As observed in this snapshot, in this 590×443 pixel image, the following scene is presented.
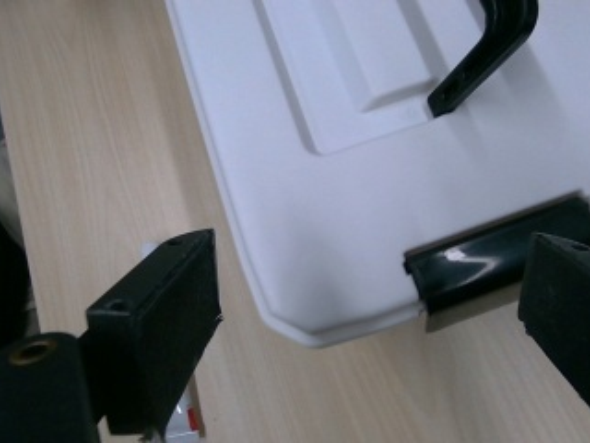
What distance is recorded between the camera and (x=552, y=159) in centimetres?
13.8

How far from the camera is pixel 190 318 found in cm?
8.3

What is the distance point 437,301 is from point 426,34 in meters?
0.11

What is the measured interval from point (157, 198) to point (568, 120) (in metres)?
0.27

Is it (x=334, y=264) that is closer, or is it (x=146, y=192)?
(x=334, y=264)

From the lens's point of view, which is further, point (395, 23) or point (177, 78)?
point (177, 78)

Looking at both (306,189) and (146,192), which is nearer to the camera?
(306,189)

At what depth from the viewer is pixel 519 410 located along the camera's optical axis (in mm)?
247

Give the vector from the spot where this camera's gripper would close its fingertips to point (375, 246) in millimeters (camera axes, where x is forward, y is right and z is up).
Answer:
(27, 9, -2)

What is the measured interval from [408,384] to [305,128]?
7.51 inches

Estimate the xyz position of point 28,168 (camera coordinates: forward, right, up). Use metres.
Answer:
(0.333, -0.208, 0.042)

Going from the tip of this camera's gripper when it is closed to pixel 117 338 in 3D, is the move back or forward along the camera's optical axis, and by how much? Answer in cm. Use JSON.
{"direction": "back", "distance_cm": 4.6}

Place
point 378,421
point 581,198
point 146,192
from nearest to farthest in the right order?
point 581,198
point 378,421
point 146,192

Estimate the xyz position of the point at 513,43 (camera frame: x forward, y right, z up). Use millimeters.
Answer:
(117, 67, 55)

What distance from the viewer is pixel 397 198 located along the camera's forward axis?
5.56 inches

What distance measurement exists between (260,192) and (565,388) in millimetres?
244

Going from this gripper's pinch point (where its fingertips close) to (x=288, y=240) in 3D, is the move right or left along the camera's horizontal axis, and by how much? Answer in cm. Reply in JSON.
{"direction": "left", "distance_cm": 2.1}

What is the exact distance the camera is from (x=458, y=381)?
0.839ft

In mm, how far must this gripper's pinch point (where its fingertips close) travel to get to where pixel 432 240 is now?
39

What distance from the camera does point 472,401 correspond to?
0.825 ft

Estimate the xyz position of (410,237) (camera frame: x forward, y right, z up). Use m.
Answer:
(0.137, 0.040, -0.005)

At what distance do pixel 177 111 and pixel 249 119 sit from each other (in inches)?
7.73

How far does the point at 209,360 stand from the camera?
0.917 feet

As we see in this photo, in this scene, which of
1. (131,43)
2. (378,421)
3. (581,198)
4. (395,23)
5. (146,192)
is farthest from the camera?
(131,43)

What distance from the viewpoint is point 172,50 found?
346 mm

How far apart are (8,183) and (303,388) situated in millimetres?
361

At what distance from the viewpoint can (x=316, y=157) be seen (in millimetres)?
149
